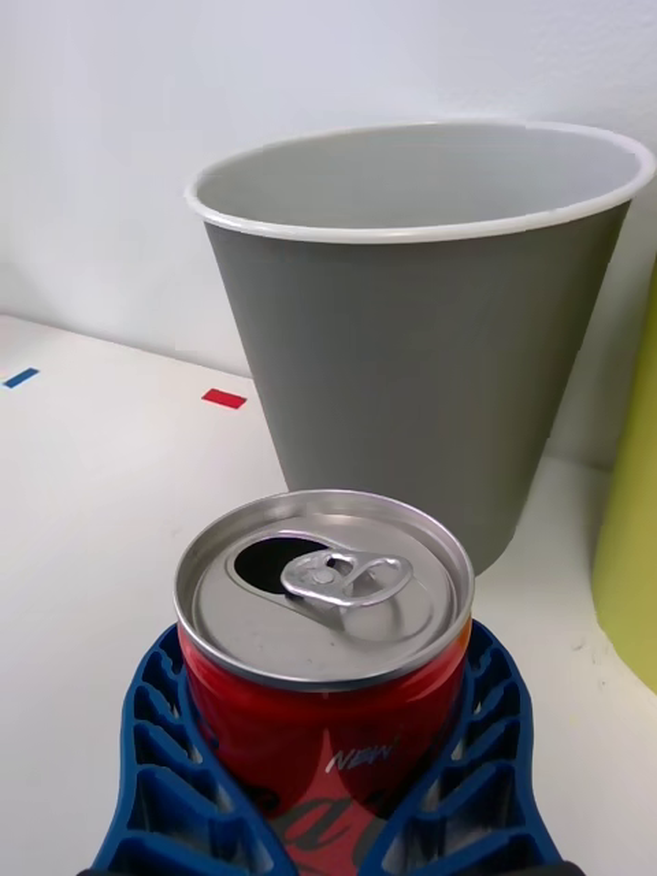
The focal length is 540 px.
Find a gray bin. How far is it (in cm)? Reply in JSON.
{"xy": [424, 329], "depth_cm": 20.1}
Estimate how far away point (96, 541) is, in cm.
38.9
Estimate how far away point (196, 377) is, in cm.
55.7
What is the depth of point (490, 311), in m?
0.198
